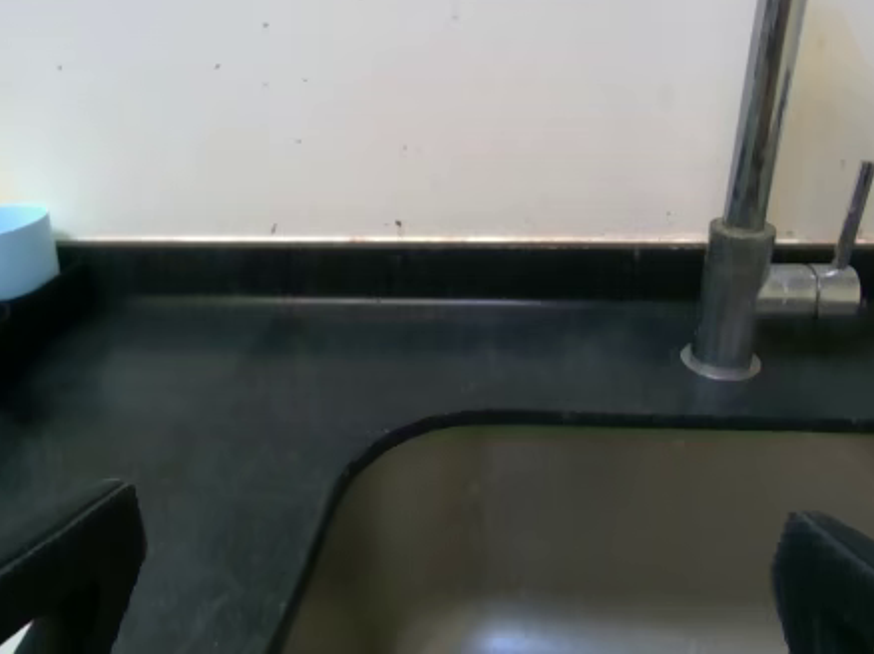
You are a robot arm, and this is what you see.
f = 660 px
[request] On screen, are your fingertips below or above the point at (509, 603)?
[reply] Above.
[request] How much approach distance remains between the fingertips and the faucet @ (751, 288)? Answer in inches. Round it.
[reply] 11 inches.
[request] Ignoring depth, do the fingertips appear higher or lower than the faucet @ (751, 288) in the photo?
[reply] Lower.
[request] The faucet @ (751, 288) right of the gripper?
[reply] Yes.
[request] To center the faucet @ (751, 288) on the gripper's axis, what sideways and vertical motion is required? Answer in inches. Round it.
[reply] Right by 7 inches, down by 4 inches.
